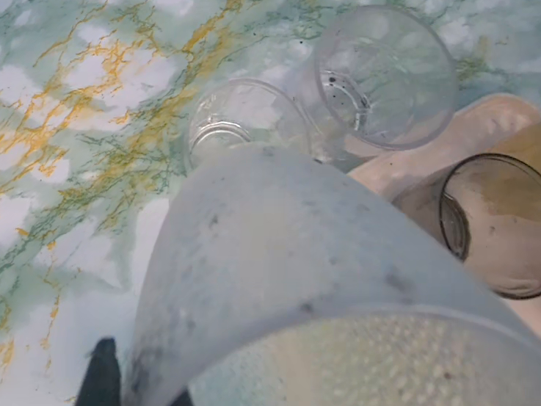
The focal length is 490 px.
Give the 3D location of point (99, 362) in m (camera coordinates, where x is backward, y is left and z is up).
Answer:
(-0.088, 0.030, -0.026)

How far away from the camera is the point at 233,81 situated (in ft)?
1.237

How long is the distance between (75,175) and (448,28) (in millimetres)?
313

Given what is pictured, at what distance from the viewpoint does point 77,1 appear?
346 mm

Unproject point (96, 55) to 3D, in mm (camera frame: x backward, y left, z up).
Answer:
(-348, 128, 103)

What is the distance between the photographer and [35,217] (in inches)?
12.88

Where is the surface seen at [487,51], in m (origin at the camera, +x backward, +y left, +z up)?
(-0.438, -0.165, 0.116)

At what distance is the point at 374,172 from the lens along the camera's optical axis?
0.395 metres

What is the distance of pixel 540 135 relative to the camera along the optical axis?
0.356 meters

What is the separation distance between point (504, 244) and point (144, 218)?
9.01 inches

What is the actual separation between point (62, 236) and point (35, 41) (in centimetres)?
14.0

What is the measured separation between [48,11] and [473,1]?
345mm

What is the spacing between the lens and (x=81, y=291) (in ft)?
1.093

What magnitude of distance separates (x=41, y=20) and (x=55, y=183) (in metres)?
0.120

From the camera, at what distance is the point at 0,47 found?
326mm

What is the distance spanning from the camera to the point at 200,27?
37.3 cm

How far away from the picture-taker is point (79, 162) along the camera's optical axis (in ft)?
1.110

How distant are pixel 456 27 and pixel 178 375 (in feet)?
1.379
